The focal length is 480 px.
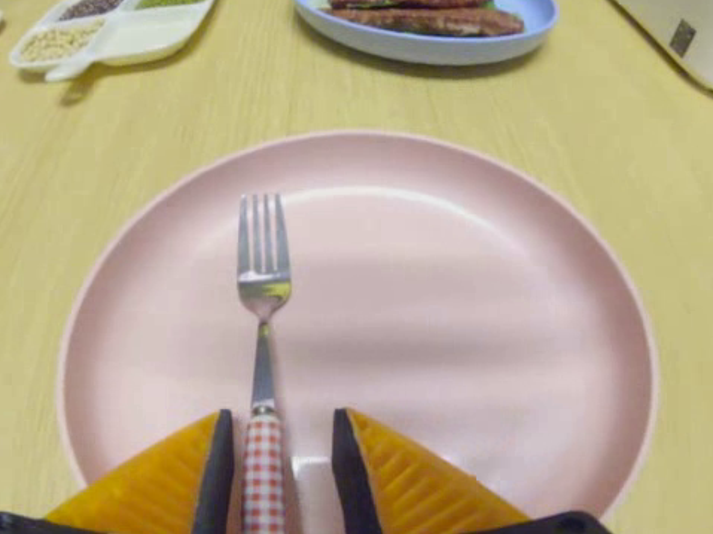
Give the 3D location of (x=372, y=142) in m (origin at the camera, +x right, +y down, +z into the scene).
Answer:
(0.008, -0.061, 0.198)

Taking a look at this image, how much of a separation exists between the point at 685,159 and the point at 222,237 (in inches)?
10.96

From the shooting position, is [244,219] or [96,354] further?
[244,219]

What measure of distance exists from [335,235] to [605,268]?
0.109 m

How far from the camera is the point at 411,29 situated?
0.261 meters

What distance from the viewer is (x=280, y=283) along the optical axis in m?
0.180

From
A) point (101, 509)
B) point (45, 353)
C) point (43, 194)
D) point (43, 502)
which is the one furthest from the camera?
point (43, 194)

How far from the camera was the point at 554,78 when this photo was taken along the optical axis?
0.926 ft

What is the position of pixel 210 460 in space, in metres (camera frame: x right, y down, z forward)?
(-0.036, 0.060, 0.113)

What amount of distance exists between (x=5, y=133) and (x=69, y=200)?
0.100 meters

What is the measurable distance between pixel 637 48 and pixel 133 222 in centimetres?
41.6

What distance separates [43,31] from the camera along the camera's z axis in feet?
0.890

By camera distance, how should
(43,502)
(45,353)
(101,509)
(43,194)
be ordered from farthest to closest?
1. (43,194)
2. (45,353)
3. (43,502)
4. (101,509)

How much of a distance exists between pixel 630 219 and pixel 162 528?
9.54 inches

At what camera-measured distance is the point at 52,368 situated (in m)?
0.162

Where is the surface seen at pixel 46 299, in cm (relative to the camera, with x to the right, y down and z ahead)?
(-13.2, 2.0, 17.7)

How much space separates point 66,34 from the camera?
0.878ft

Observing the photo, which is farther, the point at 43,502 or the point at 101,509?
the point at 43,502

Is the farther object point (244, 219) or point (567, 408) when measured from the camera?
point (244, 219)

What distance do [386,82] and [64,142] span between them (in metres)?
0.195

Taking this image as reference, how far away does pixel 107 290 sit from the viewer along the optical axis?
153mm

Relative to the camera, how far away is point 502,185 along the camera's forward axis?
0.190 meters

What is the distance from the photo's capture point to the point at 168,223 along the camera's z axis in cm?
17.5
